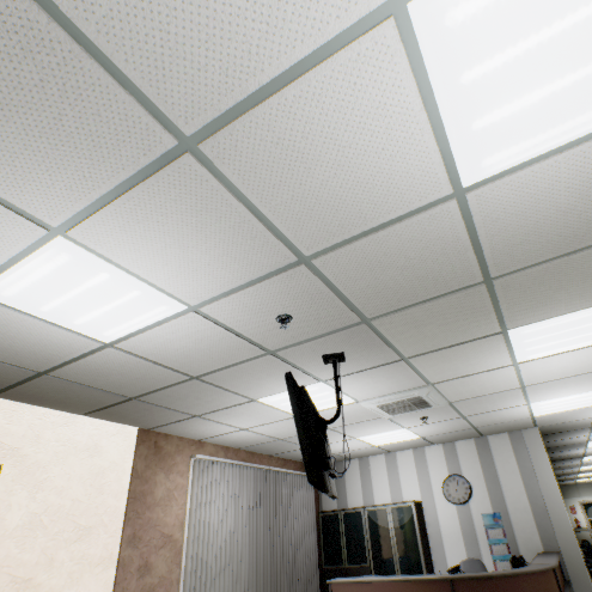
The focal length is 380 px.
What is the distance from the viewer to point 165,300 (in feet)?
9.40

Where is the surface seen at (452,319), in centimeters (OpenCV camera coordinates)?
(139, 22, 328)

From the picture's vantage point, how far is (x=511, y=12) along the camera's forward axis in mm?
1413

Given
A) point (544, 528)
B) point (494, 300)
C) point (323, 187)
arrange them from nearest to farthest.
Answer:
1. point (323, 187)
2. point (494, 300)
3. point (544, 528)

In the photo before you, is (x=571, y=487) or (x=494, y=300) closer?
(x=494, y=300)

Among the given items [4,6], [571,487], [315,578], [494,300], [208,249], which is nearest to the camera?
[4,6]

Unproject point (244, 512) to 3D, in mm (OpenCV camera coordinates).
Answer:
(-894, 3818, 6507)

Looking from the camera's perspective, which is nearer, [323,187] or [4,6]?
[4,6]

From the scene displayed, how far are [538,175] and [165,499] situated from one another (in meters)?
5.97

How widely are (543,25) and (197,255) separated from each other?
1.98m

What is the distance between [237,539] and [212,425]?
7.20ft

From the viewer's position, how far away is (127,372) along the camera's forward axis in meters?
3.91

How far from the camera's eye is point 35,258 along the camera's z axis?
2440 millimetres

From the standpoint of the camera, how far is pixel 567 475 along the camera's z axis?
1520 cm

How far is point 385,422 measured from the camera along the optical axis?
611 cm

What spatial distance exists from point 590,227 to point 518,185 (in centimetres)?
74

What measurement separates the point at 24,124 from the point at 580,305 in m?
3.95

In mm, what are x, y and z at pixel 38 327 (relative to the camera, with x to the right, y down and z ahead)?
(-1988, 257, 3105)

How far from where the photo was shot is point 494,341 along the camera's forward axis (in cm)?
369

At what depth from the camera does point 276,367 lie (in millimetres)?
3984

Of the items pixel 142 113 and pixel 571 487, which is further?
pixel 571 487

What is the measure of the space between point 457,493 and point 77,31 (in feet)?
28.0

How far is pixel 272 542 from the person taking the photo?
267 inches
